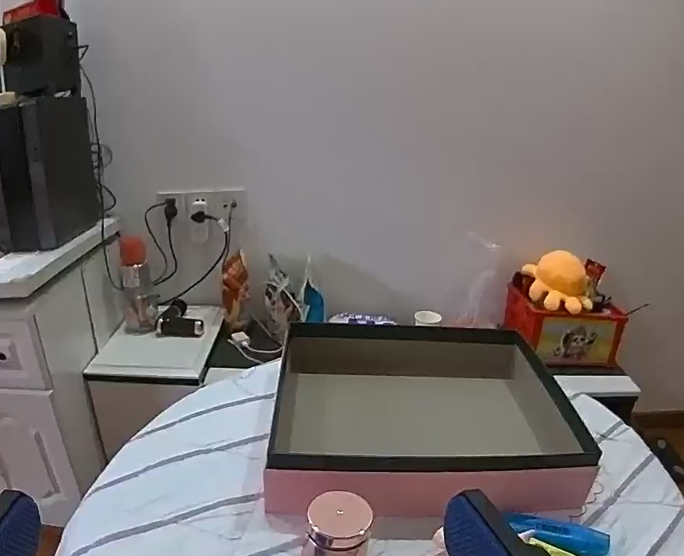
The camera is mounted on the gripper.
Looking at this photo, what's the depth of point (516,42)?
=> 120.6 cm
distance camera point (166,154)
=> 126.4 cm
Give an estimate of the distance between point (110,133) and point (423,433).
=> 120.1 cm
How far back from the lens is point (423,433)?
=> 45.6 cm
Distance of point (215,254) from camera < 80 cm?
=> No
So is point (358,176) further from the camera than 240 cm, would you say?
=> No
